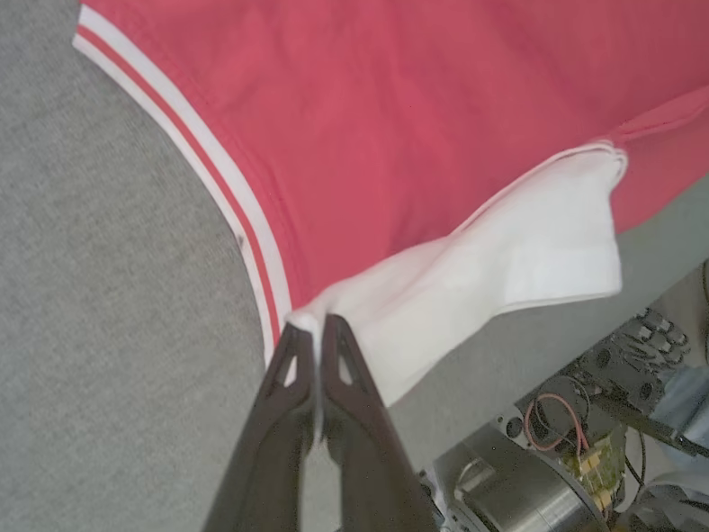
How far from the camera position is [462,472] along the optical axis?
498mm

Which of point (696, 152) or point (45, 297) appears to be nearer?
point (45, 297)

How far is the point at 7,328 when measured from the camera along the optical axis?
0.154 m

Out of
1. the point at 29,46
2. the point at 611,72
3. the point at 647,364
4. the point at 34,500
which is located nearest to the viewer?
the point at 29,46

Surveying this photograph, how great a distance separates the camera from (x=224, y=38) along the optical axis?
16.1cm

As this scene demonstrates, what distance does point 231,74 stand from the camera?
0.165 m

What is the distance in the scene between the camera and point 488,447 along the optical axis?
49.6 centimetres

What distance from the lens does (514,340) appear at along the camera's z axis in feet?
0.847

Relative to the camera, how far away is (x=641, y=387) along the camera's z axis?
1.965ft

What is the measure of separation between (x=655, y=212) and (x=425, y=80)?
17.8cm

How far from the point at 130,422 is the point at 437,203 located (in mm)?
167

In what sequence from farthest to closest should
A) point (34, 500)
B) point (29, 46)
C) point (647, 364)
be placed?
point (647, 364) → point (34, 500) → point (29, 46)

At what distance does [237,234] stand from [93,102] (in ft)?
0.231

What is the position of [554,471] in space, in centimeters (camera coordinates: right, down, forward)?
(20.4, 20.9, 45.0)

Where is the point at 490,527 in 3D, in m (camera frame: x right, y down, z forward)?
(0.131, 0.252, 0.417)

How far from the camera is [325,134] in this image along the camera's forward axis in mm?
181

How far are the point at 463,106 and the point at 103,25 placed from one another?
14.7cm

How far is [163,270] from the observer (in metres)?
0.171

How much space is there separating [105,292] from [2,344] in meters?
0.044

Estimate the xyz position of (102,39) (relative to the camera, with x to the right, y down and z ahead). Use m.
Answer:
(-0.087, -0.078, 0.146)

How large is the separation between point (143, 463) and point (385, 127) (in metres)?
0.182

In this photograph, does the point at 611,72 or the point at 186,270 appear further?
the point at 611,72

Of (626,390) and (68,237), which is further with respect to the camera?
(626,390)
